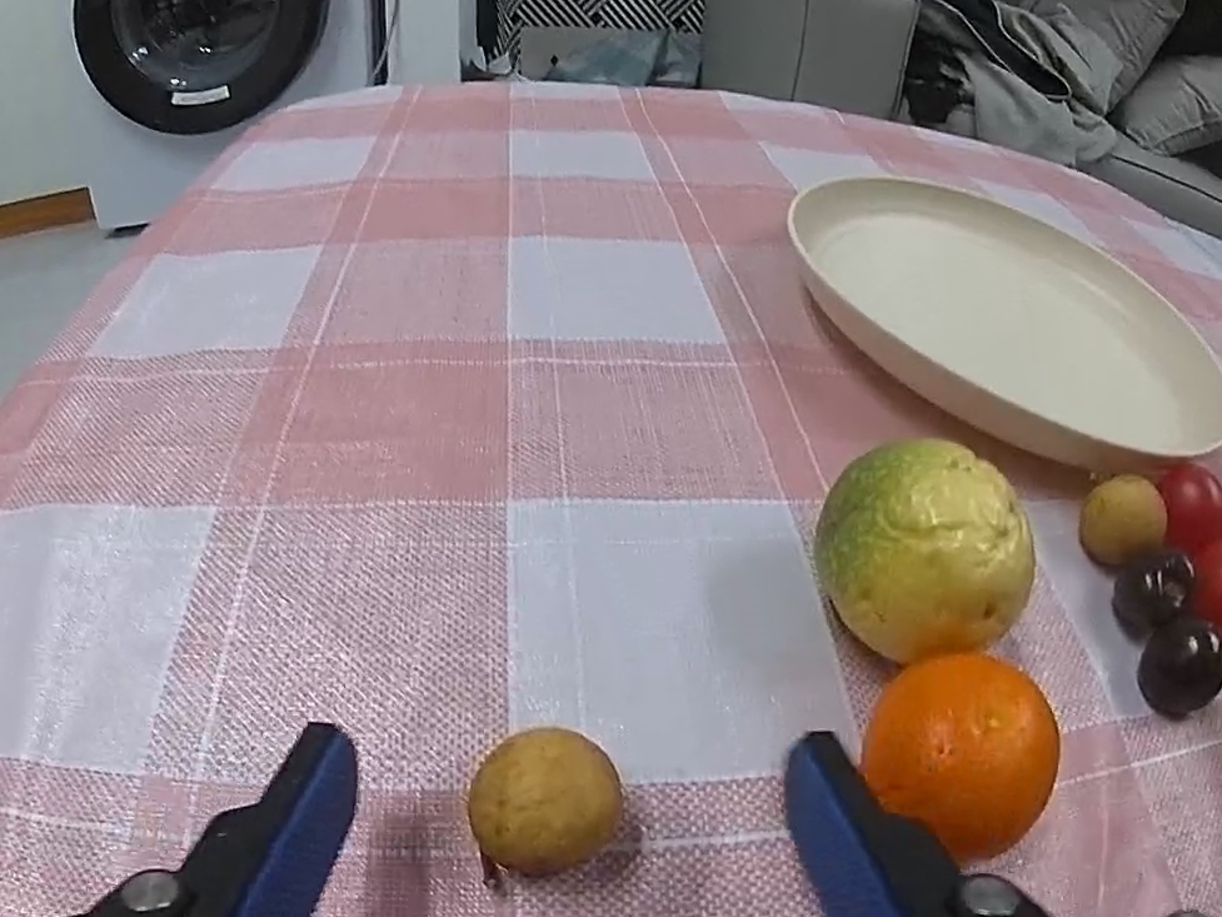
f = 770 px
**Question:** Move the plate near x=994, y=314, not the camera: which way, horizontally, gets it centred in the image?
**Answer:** left

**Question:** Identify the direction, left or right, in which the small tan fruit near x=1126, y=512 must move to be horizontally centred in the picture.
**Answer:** left

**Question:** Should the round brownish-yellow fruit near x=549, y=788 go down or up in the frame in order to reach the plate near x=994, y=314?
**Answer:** up

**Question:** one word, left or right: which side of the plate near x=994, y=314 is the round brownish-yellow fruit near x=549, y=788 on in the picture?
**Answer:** left

